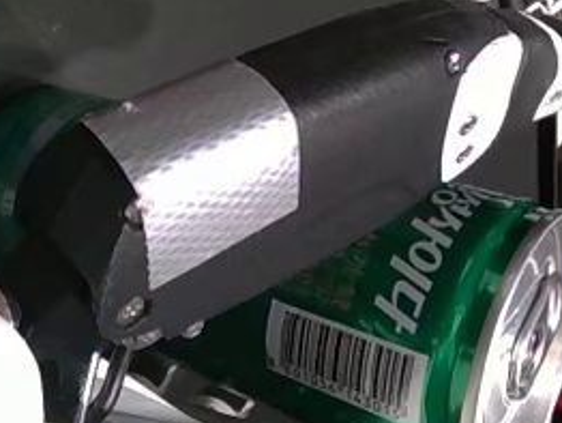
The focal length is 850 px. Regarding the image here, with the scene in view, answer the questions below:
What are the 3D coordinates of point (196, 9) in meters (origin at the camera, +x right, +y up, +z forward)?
(-0.026, 0.061, 0.251)

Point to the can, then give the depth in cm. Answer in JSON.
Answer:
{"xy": [438, 323], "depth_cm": 13.5}

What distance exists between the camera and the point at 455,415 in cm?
13.6

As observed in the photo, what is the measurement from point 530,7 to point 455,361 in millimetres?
329

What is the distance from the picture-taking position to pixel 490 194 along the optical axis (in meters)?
0.149

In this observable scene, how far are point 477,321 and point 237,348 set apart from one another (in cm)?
4.4

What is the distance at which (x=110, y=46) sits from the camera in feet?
0.741

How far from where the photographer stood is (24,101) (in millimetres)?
198

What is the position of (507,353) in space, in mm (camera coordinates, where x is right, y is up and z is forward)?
(37, -23, 141)

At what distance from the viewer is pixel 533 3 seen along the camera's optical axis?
421 millimetres

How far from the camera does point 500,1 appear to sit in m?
0.405

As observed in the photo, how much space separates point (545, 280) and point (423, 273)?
0.081ft

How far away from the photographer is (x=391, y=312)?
0.452ft

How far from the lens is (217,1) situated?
0.848 feet
